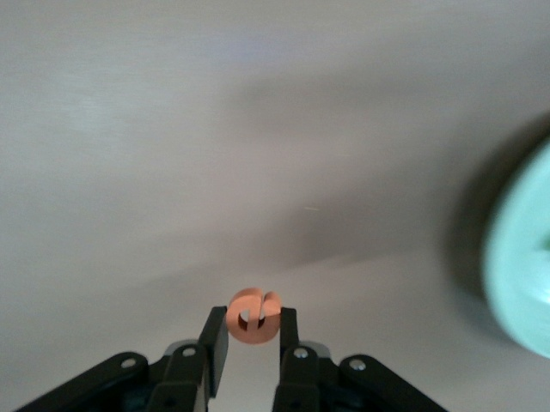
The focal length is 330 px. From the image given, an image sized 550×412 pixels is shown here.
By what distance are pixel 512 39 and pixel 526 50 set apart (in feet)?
0.04

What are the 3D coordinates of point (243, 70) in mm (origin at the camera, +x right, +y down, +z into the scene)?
(-19, -79, 192)

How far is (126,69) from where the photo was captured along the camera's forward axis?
0.19 m

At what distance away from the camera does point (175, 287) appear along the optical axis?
237 millimetres

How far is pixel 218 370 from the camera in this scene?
137 millimetres

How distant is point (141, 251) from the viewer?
227mm

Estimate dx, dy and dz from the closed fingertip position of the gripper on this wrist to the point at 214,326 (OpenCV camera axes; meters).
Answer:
(-0.016, -0.010, -0.024)

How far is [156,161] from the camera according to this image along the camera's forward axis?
0.21 m

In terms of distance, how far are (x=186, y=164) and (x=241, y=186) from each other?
37 mm

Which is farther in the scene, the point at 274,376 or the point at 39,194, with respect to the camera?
the point at 274,376

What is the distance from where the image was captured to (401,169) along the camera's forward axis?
0.21 metres

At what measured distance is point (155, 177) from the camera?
21.1 cm

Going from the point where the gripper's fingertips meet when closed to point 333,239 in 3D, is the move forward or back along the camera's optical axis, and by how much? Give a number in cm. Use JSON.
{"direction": "forward", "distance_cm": 6.4}

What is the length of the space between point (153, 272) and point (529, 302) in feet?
0.89

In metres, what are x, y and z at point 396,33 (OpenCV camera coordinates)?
(0.068, -0.099, 0.187)

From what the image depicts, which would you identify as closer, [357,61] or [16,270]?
[357,61]

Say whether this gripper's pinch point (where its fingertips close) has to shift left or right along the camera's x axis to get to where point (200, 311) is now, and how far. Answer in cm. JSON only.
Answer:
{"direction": "left", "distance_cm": 4.5}

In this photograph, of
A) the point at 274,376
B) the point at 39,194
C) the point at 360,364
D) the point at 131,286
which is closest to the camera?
the point at 360,364

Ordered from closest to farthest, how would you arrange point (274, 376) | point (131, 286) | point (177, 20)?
point (177, 20)
point (131, 286)
point (274, 376)

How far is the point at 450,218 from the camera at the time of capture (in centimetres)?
22.4

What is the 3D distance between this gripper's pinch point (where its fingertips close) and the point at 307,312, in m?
0.09

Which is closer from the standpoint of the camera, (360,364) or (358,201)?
(360,364)

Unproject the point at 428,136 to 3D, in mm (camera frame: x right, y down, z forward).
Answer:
(94, -45, 206)

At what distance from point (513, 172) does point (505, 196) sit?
0.02 m

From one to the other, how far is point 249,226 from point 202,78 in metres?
0.10

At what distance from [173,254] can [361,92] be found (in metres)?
0.16

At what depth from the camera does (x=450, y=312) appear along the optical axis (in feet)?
0.82
